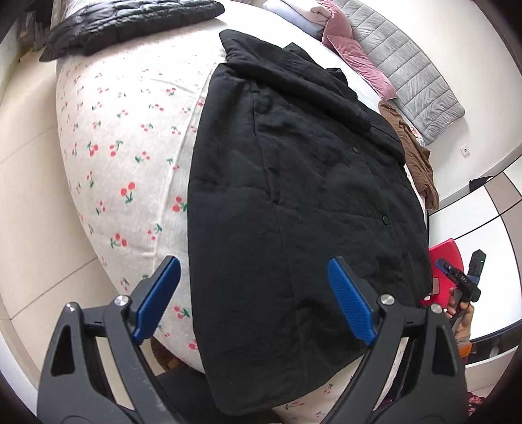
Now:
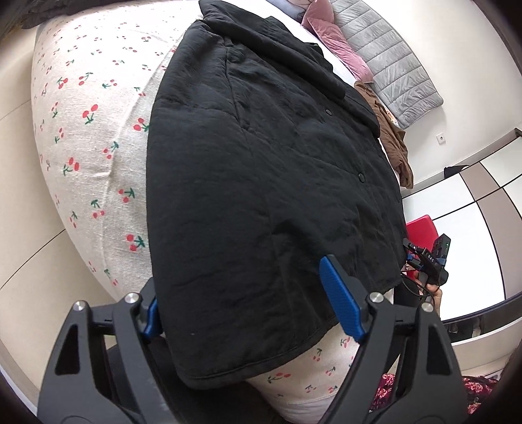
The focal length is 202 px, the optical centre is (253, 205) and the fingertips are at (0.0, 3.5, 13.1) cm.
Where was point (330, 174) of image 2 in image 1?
[354, 227]
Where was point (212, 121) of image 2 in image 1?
[245, 205]
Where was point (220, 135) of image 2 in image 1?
[253, 223]
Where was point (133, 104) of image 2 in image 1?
[169, 181]
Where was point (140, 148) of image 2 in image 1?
[182, 231]
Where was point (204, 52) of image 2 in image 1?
[231, 107]
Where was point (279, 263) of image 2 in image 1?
[299, 332]
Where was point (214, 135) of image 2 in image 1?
[247, 224]
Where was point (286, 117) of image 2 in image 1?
[314, 171]
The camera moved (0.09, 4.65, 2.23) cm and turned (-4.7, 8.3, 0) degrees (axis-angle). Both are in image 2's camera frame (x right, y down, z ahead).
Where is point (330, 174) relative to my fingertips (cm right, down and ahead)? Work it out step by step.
Same point in image 1: (354, 227)
Lens distortion: too large to triangulate
Depth ≈ 23.0 cm
Right of the camera ≈ 9.3 cm
Down from the camera ≈ -3.8 cm
From the fingertips = (right, down, depth) - fingertips = (9.3, -3.8, 23.0) - (0.0, 3.5, 13.1) = (9.3, -7.3, 9.9) cm
Would closing now pinch that exact spot? no
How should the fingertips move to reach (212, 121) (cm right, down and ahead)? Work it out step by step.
Same point in image 1: (245, 205)
Lens distortion: too large to triangulate
Depth ≈ 13.8 cm
Right of the camera ≈ -3.0 cm
Down from the camera ≈ -6.3 cm
From the fingertips = (right, down, depth) - fingertips = (-3.0, -6.3, 13.8) - (0.0, 3.5, 13.1) = (-3.0, -9.8, 0.7) cm
Would closing now pinch that exact spot? no
